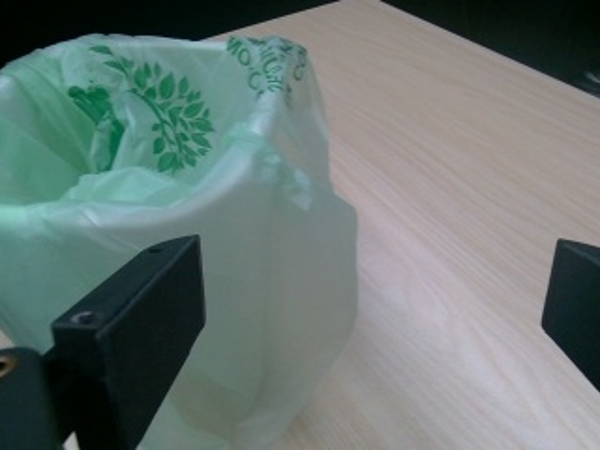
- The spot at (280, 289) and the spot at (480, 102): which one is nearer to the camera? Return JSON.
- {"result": "spot at (280, 289)"}
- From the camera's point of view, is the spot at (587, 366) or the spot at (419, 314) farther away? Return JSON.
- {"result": "spot at (419, 314)"}
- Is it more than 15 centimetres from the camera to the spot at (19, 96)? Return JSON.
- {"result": true}
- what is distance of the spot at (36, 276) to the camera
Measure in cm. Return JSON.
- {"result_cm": 14.0}
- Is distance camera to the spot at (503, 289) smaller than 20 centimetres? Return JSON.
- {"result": false}
